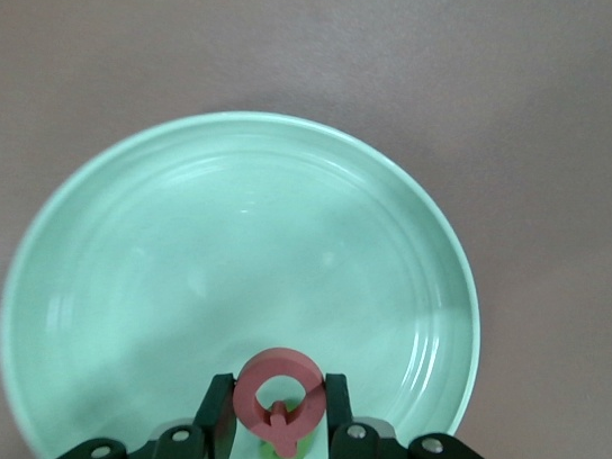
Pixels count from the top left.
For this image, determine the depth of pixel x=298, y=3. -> 7.2 inches
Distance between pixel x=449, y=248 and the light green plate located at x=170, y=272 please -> 4.8 inches
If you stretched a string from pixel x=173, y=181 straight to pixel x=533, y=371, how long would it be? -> 7.8 inches
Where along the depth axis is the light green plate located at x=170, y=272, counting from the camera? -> 7.7 inches
